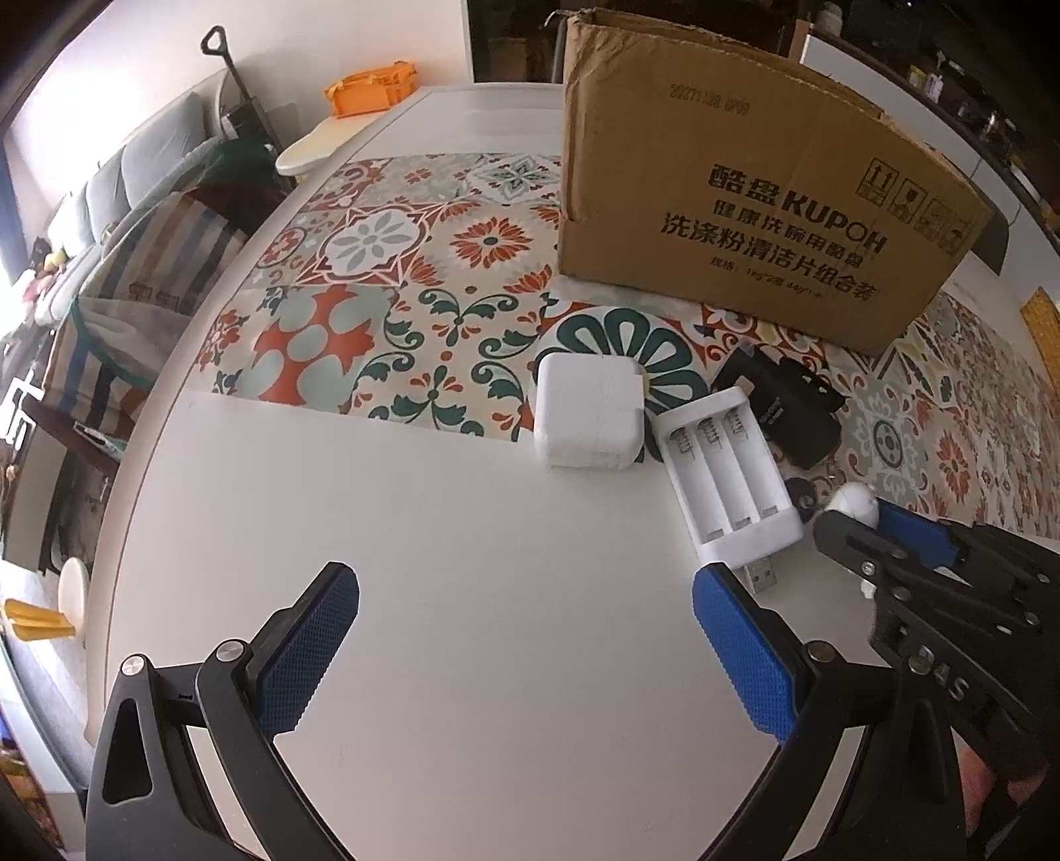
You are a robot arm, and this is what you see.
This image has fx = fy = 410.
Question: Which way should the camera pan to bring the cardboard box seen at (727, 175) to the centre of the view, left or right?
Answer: right

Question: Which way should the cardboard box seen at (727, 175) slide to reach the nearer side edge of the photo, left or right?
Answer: right

